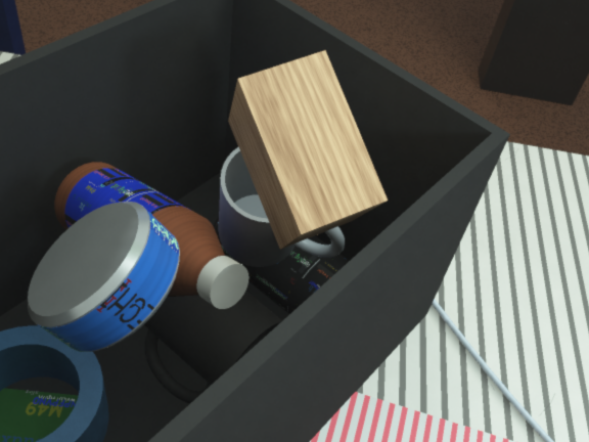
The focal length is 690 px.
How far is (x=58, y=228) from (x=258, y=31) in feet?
0.738

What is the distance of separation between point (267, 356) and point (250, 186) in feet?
0.830

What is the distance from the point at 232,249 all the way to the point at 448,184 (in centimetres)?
19.4

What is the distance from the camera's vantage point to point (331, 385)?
0.471 metres

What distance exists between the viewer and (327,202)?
1.288ft

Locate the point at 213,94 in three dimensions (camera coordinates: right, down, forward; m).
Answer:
(-0.072, -0.112, 0.615)

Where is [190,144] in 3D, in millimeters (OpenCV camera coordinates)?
(-94, -70, 634)

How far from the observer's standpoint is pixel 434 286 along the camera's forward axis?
565 millimetres

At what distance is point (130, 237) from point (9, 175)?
0.529 feet

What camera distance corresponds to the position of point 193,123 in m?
0.618

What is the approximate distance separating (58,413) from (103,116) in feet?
0.732

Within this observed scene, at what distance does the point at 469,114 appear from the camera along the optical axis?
464mm

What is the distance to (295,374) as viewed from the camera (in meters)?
0.379

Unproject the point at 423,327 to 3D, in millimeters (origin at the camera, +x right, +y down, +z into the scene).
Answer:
(116, 96, 610)

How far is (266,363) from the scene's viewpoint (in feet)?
1.070

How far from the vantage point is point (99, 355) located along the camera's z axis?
556mm

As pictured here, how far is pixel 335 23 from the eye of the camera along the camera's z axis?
2.346 meters
